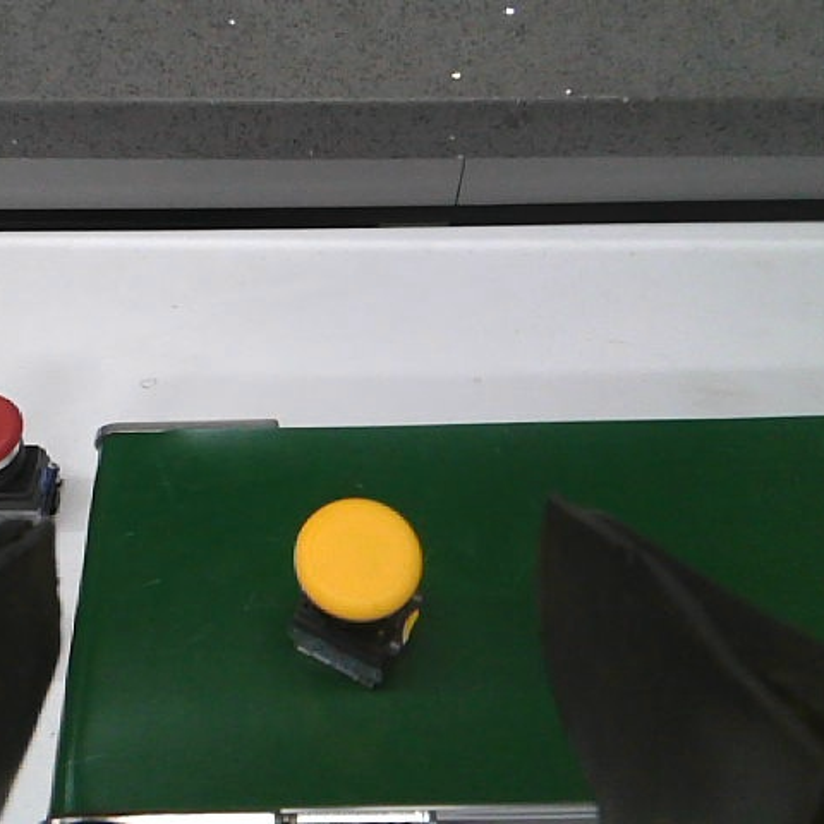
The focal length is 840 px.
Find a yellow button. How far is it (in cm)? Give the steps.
Position in the image: (356, 553)
Endpoints: (294, 559), (421, 559)
Size in the image = 421 - 294 = 127 px
Real size ≈ 4.1 cm
Distance = focal length · real size / size in the image = 840 · 4.1 / 127 = 27.1 cm
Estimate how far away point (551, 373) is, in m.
0.46
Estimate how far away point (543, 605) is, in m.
0.11
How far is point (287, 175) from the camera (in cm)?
49.9
